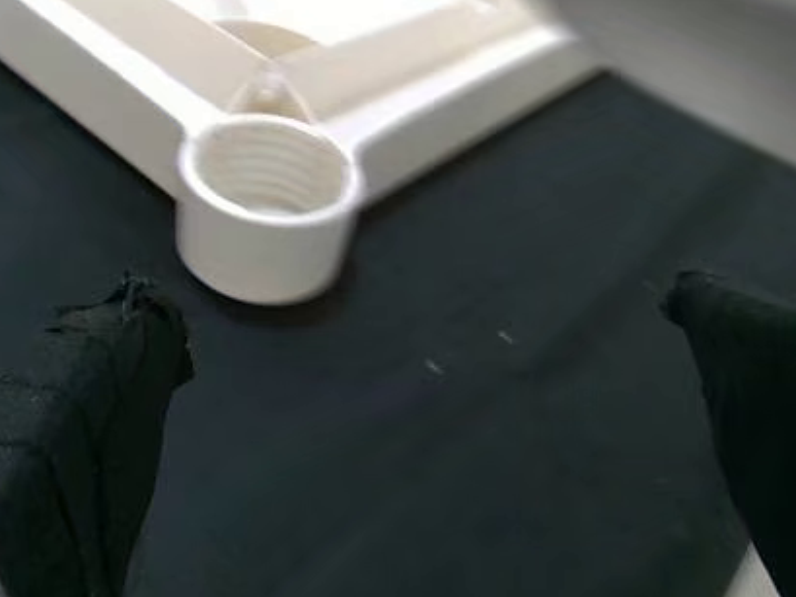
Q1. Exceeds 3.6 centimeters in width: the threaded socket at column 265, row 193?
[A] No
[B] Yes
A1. B

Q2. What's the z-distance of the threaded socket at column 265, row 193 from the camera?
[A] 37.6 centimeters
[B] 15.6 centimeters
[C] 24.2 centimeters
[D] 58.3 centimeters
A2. C

